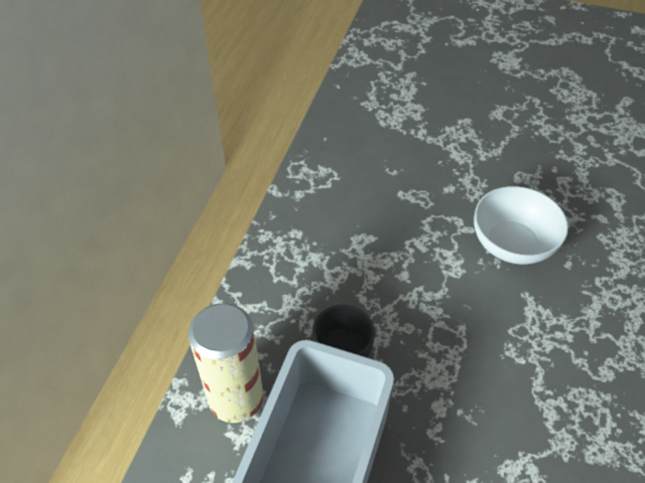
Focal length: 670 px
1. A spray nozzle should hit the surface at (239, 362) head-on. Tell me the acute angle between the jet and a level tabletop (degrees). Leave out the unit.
0
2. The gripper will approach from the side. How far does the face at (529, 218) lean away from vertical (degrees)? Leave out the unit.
48
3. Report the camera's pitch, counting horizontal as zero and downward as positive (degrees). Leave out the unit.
52
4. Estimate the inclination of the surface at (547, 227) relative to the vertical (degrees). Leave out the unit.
40
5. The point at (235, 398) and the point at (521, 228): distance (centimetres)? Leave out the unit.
39.3
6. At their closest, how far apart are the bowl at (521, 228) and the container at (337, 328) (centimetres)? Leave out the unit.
16.2
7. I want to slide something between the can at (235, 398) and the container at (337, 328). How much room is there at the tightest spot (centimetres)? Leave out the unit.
6.0
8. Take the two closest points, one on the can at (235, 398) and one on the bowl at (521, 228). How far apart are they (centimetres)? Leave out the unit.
28.3
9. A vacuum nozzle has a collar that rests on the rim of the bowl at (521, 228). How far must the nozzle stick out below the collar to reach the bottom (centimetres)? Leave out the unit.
3.6
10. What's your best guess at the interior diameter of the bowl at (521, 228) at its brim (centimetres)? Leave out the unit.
9.8
